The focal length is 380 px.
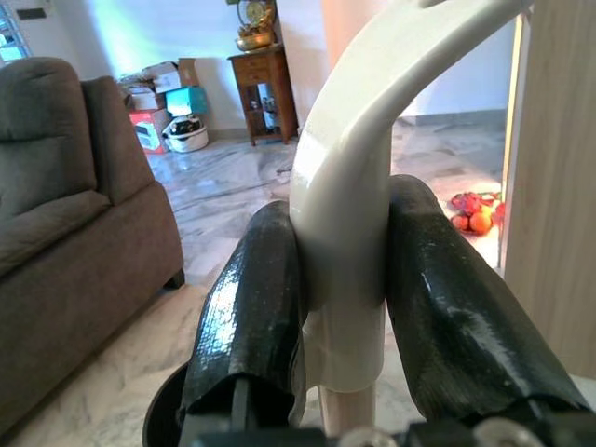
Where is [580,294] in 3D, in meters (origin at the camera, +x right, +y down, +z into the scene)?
(0.586, 0.157, 0.782)

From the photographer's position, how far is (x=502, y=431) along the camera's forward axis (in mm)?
75

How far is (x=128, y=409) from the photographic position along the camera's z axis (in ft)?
3.439

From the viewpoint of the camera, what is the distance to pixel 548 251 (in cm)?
76.6

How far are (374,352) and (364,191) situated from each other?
5.2cm

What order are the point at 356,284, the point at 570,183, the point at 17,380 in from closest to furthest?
the point at 356,284, the point at 570,183, the point at 17,380

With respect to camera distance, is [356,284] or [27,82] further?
[27,82]

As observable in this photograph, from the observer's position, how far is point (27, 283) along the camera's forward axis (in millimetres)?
917

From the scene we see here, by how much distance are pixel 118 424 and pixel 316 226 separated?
118.9 centimetres

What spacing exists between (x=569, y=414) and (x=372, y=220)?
5.6 centimetres

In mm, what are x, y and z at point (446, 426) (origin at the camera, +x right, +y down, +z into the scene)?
(29, 41, 73)

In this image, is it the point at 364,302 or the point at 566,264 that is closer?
the point at 364,302

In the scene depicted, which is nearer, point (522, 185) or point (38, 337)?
point (522, 185)

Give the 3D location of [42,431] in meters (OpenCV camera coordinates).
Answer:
(-0.706, 0.586, 1.043)

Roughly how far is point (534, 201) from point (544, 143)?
118mm

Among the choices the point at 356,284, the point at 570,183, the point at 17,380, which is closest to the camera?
the point at 356,284

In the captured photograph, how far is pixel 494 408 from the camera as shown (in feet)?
0.266

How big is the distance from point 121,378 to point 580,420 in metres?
1.310

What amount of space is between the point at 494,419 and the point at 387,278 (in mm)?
37

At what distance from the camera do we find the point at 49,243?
0.972m

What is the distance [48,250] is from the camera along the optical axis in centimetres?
97.0

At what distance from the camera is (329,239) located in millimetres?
75

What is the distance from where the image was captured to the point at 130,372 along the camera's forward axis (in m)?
1.171
